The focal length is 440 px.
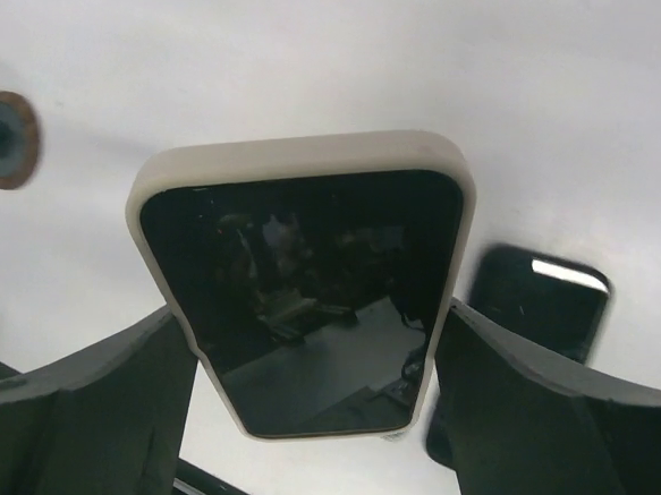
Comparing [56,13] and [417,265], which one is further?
[56,13]

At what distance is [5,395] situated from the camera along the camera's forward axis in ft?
0.21

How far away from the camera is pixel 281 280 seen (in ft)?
0.35

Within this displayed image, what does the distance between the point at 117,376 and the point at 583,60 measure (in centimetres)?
28.7

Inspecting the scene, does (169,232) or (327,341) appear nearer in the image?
(169,232)

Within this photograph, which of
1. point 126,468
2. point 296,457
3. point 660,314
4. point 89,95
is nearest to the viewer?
point 126,468

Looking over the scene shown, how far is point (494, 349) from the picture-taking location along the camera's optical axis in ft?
0.31

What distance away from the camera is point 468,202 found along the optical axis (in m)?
0.10

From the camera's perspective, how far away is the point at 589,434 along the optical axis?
0.194 feet

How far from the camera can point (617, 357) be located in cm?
26.3

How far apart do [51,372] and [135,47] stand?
0.35m

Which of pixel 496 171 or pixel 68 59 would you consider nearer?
pixel 496 171

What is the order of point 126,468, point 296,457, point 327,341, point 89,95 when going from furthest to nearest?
point 89,95 → point 296,457 → point 327,341 → point 126,468

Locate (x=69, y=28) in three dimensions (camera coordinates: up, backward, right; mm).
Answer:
(193, -382, -230)

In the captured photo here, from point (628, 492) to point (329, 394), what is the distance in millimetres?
94

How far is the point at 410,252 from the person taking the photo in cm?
10.2

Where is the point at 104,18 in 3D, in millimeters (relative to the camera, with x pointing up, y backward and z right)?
(194, -368, -192)

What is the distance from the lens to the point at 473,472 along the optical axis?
0.339 feet

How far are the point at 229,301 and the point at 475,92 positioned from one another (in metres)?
0.23

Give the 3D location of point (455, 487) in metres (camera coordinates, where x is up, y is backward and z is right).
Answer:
(-0.163, -0.299, 0.085)

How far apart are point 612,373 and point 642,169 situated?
120mm

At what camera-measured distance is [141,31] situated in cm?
35.7

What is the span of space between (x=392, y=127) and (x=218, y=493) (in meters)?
0.33
